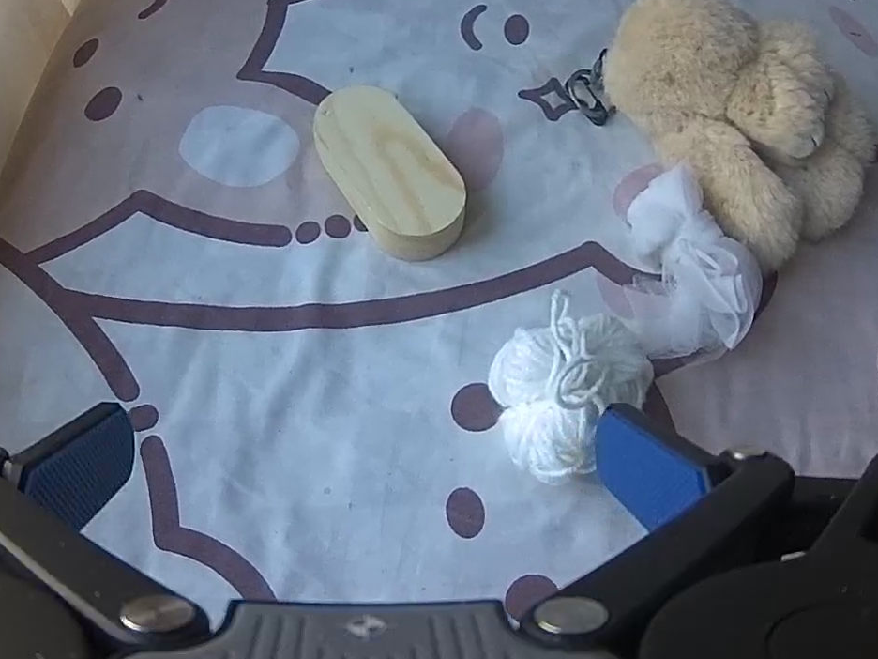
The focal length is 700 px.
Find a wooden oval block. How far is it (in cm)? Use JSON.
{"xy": [389, 169], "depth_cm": 31.6}
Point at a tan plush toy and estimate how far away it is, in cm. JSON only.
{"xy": [733, 98], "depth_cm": 28.4}
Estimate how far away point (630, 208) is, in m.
0.306
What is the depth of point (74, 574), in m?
0.067
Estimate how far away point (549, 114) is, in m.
0.351
